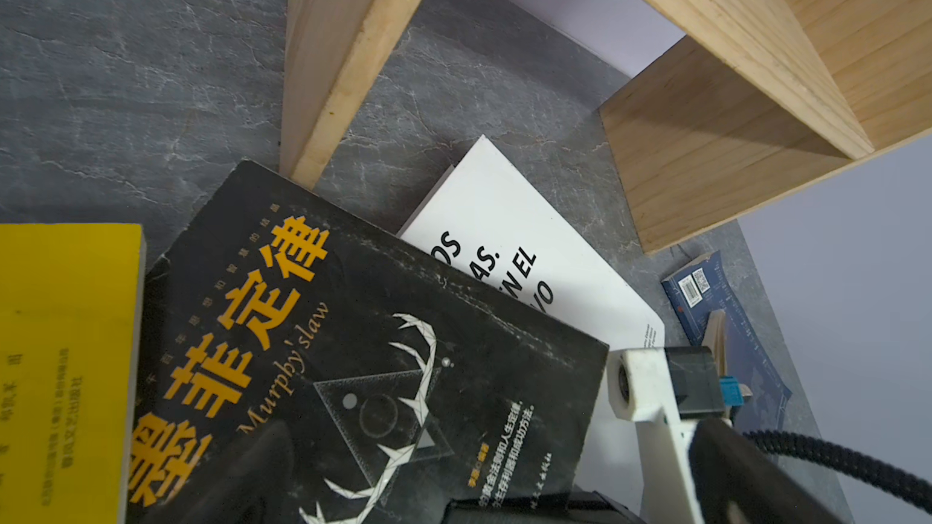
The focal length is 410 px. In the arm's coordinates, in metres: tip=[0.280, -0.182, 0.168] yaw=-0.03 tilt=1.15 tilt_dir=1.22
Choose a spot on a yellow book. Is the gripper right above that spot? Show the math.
Yellow book: at (17, 302)
Where the gripper would land: (327, 473)
Offset right in the picture ≈ -0.117 m
Offset up in the picture ≈ 0.050 m
Picture right, in the arm's axes = (cos(yaw), sin(yaw)) = (cos(-0.03), sin(-0.03)) = (1.000, -0.030)
Picture up, in the arm's axes = (-sin(yaw), cos(yaw)) = (0.030, 1.000)
Move = offset right * picture right + offset up * picture up = -0.117 * (1.000, -0.030) + 0.050 * (0.030, 1.000) = (-0.116, 0.054) m
Target = tip + move = (0.280, -0.182) + (-0.116, 0.054) = (0.164, -0.128) m
Length of the move = sqrt((-0.116)^2 + 0.054^2) = 0.128 m
Lined up (within 0.02 m)? 0.128 >= 0.02, so no
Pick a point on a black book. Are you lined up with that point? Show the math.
Black book: at (428, 387)
Where the gripper would land: (327, 473)
Offset right in the picture ≈ 0.036 m
Offset up in the picture ≈ 0.033 m
Picture right, in the arm's axes = (cos(yaw), sin(yaw)) = (cos(-0.03), sin(-0.03)) = (1.000, -0.030)
Picture up, in the arm's axes = (-sin(yaw), cos(yaw)) = (0.030, 1.000)
Move = offset right * picture right + offset up * picture up = 0.036 * (1.000, -0.030) + 0.033 * (0.030, 1.000) = (0.037, 0.032) m
Target = tip + move = (0.280, -0.182) + (0.037, 0.032) = (0.317, -0.150) m
Length of the move = sqrt(0.037^2 + 0.032^2) = 0.049 m
Lined up (within 0.02 m)? 0.049 >= 0.02, so no
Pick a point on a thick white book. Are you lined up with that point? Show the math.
Thick white book: at (484, 221)
Where the gripper would land: (327, 473)
Offset right in the picture ≈ 0.082 m
Offset up in the picture ≈ 0.144 m
Picture right, in the arm's axes = (cos(yaw), sin(yaw)) = (cos(-0.03), sin(-0.03)) = (1.000, -0.030)
Picture up, in the arm's axes = (-sin(yaw), cos(yaw)) = (0.030, 1.000)
Move = offset right * picture right + offset up * picture up = 0.082 * (1.000, -0.030) + 0.144 * (0.030, 1.000) = (0.086, 0.142) m
Target = tip + move = (0.280, -0.182) + (0.086, 0.142) = (0.366, -0.040) m
Length of the move = sqrt(0.086^2 + 0.142^2) = 0.166 m
Lined up (within 0.02 m)? 0.166 >= 0.02, so no
